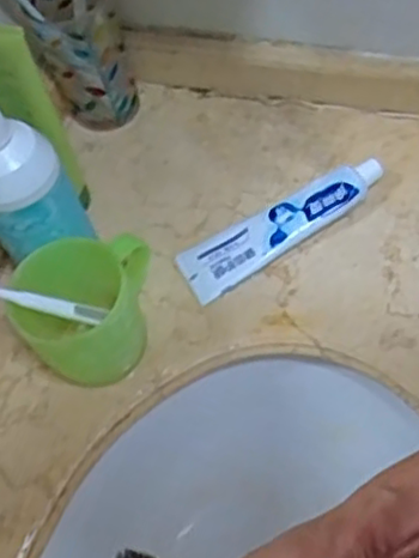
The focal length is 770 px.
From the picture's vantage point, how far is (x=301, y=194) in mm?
671

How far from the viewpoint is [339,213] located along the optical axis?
0.654 m

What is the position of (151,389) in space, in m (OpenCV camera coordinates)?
(-0.044, 0.085, 0.615)

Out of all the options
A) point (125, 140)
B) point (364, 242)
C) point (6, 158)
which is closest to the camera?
point (6, 158)

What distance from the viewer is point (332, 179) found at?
2.180 ft

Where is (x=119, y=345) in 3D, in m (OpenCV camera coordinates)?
(-0.064, 0.047, 0.572)

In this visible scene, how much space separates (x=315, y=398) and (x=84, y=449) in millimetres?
198

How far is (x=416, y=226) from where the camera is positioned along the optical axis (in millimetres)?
664

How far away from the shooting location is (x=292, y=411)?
681 millimetres

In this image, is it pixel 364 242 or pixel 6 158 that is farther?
pixel 364 242

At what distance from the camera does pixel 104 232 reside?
0.704 m

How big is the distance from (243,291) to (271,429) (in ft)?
0.419

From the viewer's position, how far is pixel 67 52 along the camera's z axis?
66.7 centimetres

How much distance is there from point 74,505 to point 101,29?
40.7 centimetres

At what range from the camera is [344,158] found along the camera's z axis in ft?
2.355

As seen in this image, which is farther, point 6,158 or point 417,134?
point 417,134

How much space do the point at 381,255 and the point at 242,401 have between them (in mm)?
175

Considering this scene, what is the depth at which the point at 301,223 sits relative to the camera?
66.3cm

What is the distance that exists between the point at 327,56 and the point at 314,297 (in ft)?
0.763

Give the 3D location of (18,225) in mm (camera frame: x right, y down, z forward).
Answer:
(-139, -40, 580)

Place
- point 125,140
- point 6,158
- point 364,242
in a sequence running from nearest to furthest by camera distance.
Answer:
point 6,158
point 364,242
point 125,140

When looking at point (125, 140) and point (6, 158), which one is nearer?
point (6, 158)

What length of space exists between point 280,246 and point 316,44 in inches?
8.07
